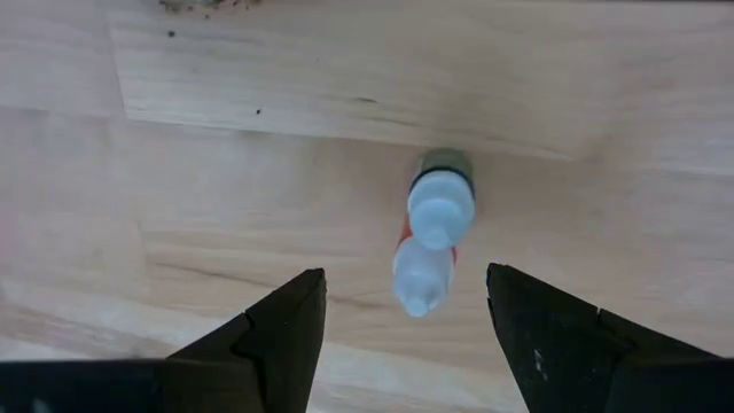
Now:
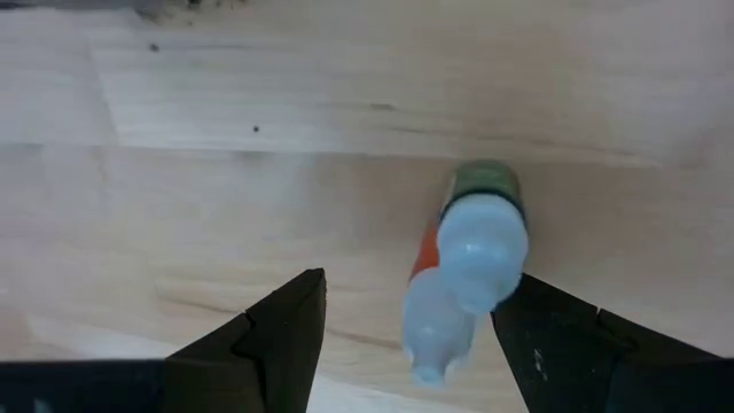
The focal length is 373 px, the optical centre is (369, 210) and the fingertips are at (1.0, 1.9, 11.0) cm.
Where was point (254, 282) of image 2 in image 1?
[245, 248]
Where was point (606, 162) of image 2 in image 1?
[535, 154]
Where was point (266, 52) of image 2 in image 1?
[273, 47]
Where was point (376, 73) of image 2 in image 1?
[364, 73]
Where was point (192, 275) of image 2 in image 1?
[185, 241]
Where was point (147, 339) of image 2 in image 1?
[132, 302]
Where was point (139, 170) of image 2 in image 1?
[143, 141]
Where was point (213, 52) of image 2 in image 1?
[226, 43]
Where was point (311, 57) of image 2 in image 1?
[311, 55]
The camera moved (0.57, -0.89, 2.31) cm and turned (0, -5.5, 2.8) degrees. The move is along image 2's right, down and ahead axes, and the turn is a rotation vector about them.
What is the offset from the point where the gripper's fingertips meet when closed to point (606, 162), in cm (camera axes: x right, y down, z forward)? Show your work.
Same point in image 1: (535, 154)
Lens distortion: small
Corrected for the turn = (535, 154) rotated by (0, 5.5, -2.8) degrees = (577, 142)
Parallax in x = 577 - 606 = -29 px
Pixels from centre = 577 - 369 = 208 px
Depth = (focal length × move right - pixels from centre × move ahead) / parallax = (373 × 0.57 - 208 × 2.31) / (-29) = (212.61 - 480.48) / (-29) = -267.87 / (-29) = 9.2 cm
Right of the camera = (x - centre x) × depth / focal length = (606 - 369) × 9.2 / 373 = 5.8 cm
Down from the camera = (y - centre y) × depth / focal length = (162 - 210) × 9.2 / 373 = -1.2 cm
Offset = (right, down, depth) - fingertips = (5.8, -1.2, 9.2) - (1.0, 1.9, 11.0) = (4.8, -3.1, -1.8) cm
Is that point where the fingertips would close? no
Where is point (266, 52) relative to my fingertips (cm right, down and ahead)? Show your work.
Same point in image 1: (273, 47)
Lens distortion: small
Corrected for the turn = (273, 47) rotated by (0, 5.5, -2.8) degrees = (303, 54)
Parallax in x = 303 - 266 = 37 px
Pixels from centre = 303 - 369 = -66 px
Depth = (focal length × move right - pixels from centre × move ahead) / parallax = (373 × 0.57 - (-66) × 2.31) / 37 = (212.61 - (-152.46)) / 37 = 365.07 / 37 = 9.9 cm
Right of the camera = (x - centre x) × depth / focal length = (266 - 369) × 9.9 / 373 = -2.7 cm
Down from the camera = (y - centre y) × depth / focal length = (52 - 210) × 9.9 / 373 = -4.2 cm
Offset = (right, down, depth) - fingertips = (-2.7, -4.2, 9.9) - (1.0, 1.9, 11.0) = (-3.7, -6.1, -1.1) cm
Is that point where the fingertips would close? no
